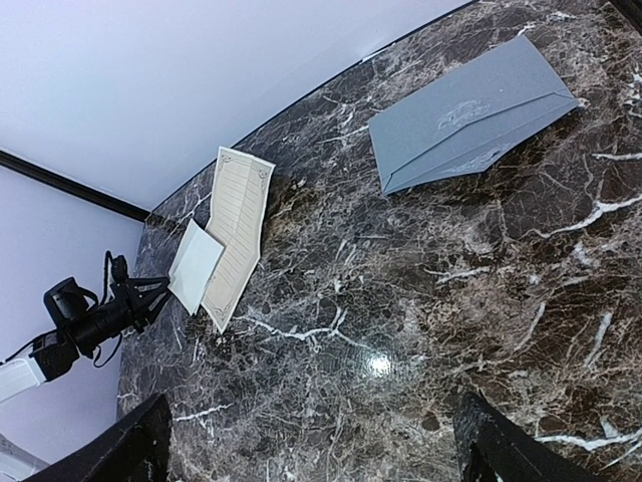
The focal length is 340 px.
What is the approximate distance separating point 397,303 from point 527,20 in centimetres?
34.8

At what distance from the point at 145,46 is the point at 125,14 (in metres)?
0.069

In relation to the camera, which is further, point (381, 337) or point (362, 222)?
point (362, 222)

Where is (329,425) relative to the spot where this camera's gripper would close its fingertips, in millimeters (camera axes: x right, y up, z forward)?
(17, -129, 213)

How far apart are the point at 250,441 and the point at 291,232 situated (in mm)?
270

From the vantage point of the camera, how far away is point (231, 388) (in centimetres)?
42.6

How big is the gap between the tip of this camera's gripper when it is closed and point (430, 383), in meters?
0.201

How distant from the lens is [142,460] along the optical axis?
2.95 inches

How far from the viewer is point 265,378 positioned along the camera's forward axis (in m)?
0.389

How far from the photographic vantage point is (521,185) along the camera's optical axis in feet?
0.827

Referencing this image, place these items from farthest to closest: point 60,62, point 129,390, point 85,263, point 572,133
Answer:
1. point 85,263
2. point 129,390
3. point 60,62
4. point 572,133

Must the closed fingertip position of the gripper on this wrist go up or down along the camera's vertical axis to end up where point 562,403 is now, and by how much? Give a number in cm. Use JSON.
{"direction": "down", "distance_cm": 6.1}

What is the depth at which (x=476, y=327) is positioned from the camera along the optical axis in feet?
0.804

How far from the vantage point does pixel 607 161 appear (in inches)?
7.87

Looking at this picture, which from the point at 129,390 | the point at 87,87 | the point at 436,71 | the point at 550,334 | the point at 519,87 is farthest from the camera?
the point at 129,390

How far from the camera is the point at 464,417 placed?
0.087 m

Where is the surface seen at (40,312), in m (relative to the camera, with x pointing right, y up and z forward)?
(-0.691, -0.181, 0.676)

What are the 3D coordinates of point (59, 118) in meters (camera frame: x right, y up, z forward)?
(-0.552, 0.268, 0.581)

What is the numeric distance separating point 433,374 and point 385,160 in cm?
22.6

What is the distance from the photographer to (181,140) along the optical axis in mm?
670

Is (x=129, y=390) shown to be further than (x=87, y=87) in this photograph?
Yes

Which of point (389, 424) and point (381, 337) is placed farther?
point (381, 337)

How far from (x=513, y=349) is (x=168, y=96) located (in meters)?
0.641

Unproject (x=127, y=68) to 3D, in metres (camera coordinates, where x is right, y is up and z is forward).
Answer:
(-0.320, 0.301, 0.489)

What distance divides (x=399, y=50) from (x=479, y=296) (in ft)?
1.119

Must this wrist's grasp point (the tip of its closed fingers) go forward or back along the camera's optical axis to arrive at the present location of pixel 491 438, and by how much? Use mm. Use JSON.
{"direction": "back", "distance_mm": 23}

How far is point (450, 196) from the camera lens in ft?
0.982
